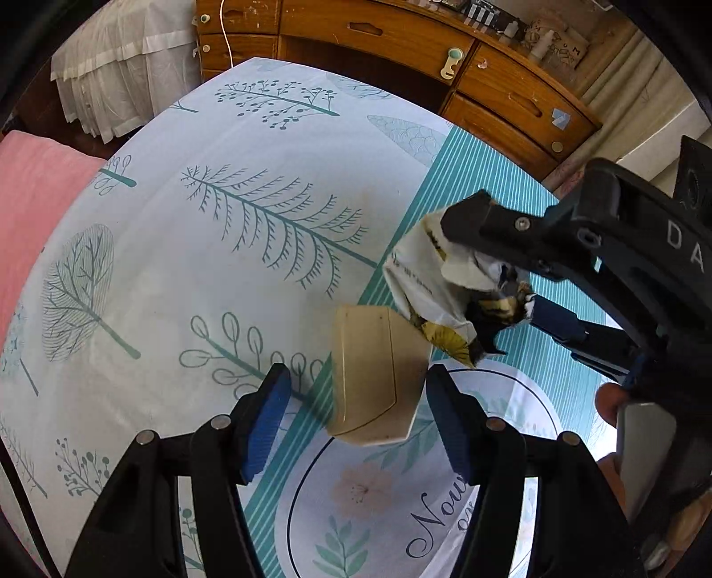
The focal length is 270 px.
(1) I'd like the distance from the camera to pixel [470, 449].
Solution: 2.5 in
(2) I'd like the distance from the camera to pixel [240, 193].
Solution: 5.8 in
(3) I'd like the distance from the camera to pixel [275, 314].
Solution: 5.1 in
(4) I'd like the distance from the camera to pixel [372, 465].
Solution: 4.6 in
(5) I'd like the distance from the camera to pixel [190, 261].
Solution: 5.1 in
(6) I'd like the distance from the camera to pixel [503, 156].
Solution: 8.6 in
